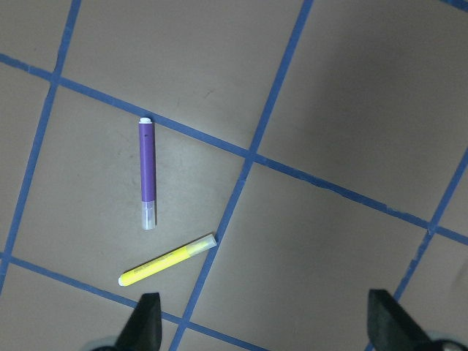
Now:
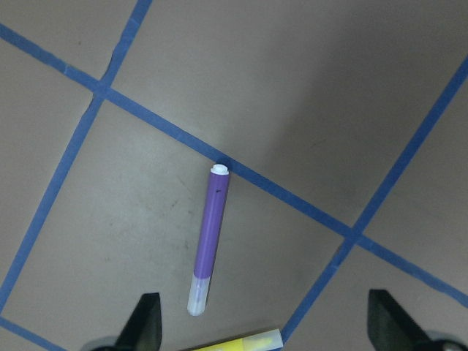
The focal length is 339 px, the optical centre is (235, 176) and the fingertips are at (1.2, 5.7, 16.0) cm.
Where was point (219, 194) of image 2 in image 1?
[147, 138]
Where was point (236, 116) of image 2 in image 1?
[150, 82]
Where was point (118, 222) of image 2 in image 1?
[82, 172]
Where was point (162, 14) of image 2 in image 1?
[87, 20]
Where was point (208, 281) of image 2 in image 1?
[153, 204]
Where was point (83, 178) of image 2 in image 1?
[53, 144]
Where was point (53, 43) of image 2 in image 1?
[18, 52]
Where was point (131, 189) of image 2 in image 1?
[88, 146]
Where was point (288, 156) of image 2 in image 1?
[192, 105]
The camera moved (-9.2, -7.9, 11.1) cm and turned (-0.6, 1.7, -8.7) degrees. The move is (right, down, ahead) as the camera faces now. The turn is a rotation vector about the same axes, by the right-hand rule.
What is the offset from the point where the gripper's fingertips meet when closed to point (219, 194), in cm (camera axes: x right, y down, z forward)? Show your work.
Same point in image 1: (147, 138)
Lens distortion: small
With the camera's turn undone = (147, 138) rotated by (0.6, -1.7, 8.7) degrees = (143, 120)
Parallax in x = 143 - 219 = -76 px
Pixels from centre = 143 - 235 = -92 px
Depth = (focal length × move right - pixels from centre × move ahead) / parallax = (339 × (-9.2) - (-92) × 11.1) / (-76) = (-3118.8 - (-1021.2)) / (-76) = -2097.6 / (-76) = 27.6 cm
Right of the camera = (x - centre x) × depth / focal length = (219 - 235) × 27.6 / 339 = -1.3 cm
Down from the camera = (y - centre y) × depth / focal length = (194 - 176) × 27.6 / 339 = 1.5 cm
Offset = (right, down, depth) - fingertips = (-1.3, 1.5, 27.6) - (1.2, 5.7, 16.0) = (-2.5, -4.2, 11.6) cm
Between the fingers? no
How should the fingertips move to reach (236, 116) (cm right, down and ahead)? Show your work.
Same point in image 1: (150, 82)
Lens distortion: small
With the camera's turn undone = (150, 82) rotated by (0.6, -1.7, 8.7) degrees = (155, 65)
Parallax in x = 155 - 236 = -81 px
Pixels from centre = 155 - 235 = -80 px
Depth = (focal length × move right - pixels from centre × move ahead) / parallax = (339 × (-9.2) - (-80) × 11.1) / (-81) = (-3118.8 - (-888)) / (-81) = -2230.8 / (-81) = 27.5 cm
Right of the camera = (x - centre x) × depth / focal length = (236 - 235) × 27.5 / 339 = 0.1 cm
Down from the camera = (y - centre y) × depth / focal length = (116 - 176) × 27.5 / 339 = -4.9 cm
Offset = (right, down, depth) - fingertips = (0.1, -4.9, 27.5) - (1.2, 5.7, 16.0) = (-1.1, -10.6, 11.5) cm
Between the fingers? no
